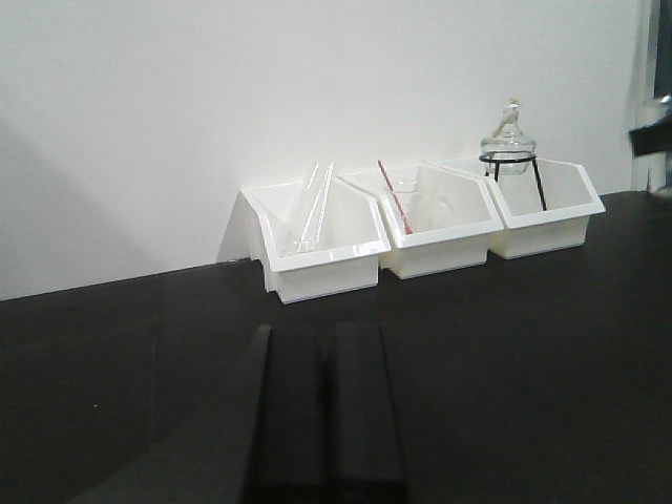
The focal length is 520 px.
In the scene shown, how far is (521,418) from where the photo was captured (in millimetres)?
402

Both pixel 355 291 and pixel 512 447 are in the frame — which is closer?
pixel 512 447

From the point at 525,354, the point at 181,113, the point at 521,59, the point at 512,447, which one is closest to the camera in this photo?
the point at 512,447

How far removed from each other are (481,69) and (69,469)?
0.799m

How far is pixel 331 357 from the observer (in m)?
0.100

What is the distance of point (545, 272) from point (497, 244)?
8.5 centimetres

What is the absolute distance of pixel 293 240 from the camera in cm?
80.3

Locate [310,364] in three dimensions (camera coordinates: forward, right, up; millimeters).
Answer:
(100, -3, -26)

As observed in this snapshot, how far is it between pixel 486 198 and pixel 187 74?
0.453 meters

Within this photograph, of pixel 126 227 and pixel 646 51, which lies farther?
pixel 646 51

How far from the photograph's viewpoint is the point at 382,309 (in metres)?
0.606

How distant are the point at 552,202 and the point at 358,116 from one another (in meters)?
0.326

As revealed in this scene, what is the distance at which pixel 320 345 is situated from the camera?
10.5 centimetres

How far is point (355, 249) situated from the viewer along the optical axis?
633mm

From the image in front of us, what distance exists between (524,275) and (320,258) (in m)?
0.266

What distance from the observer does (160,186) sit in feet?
2.519

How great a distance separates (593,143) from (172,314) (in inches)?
31.93

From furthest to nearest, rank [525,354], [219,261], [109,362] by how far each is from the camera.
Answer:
[219,261]
[109,362]
[525,354]

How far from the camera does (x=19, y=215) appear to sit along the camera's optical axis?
723 millimetres

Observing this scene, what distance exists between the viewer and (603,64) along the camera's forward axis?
939 mm

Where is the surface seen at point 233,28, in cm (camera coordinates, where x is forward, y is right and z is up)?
(74.3, -13.0, 28.6)

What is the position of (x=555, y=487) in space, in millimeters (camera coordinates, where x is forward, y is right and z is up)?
(335, 148, -166)
